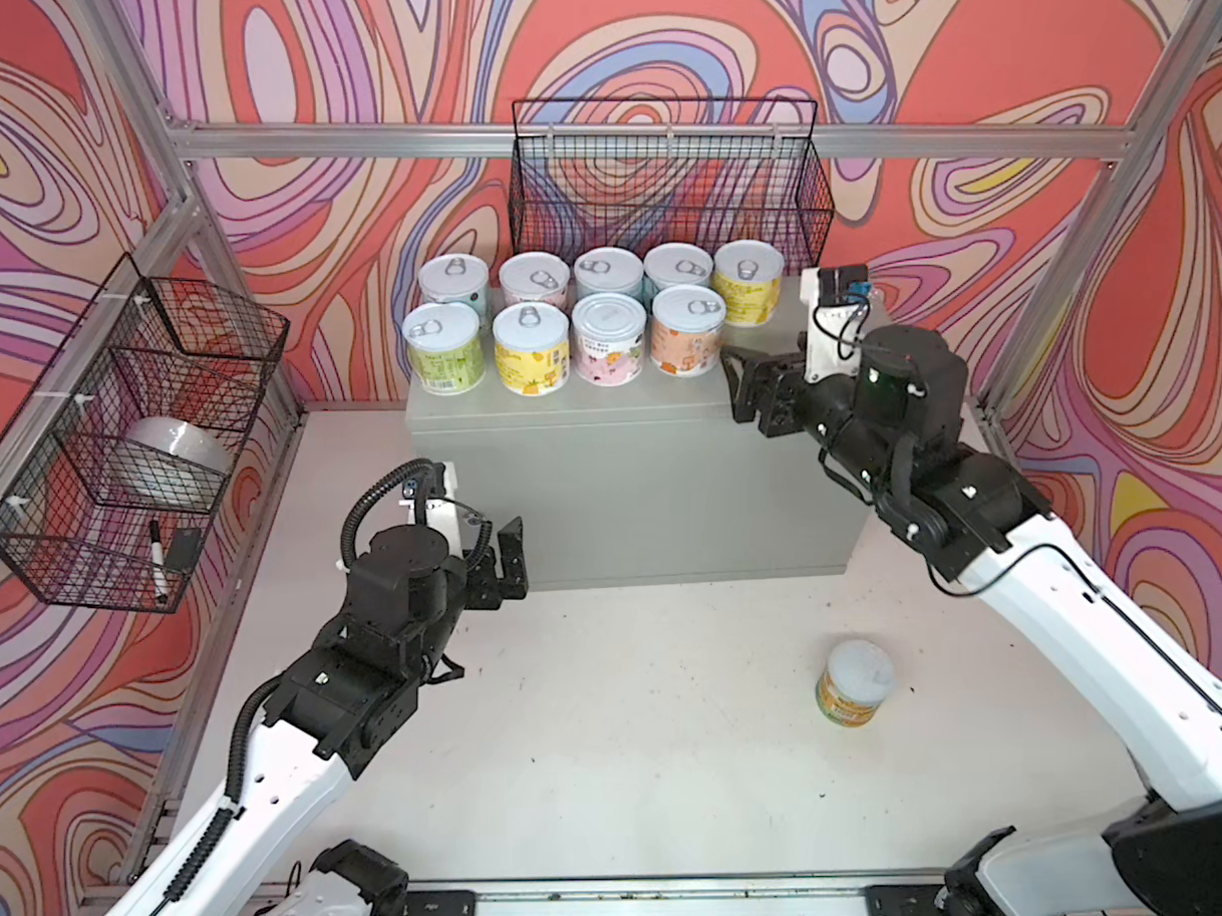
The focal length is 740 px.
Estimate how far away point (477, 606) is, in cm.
67.3
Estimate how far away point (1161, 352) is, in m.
0.898
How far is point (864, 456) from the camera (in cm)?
55.4
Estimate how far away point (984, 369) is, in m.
1.244
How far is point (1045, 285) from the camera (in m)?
1.098
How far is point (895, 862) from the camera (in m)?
0.806
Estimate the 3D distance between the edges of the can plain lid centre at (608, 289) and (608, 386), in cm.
10.3
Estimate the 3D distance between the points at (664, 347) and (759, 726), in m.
0.477
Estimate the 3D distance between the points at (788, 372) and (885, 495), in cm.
13.3
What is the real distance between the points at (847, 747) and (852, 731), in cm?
2.2
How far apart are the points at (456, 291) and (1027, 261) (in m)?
0.849
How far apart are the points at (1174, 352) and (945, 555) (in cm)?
61.2
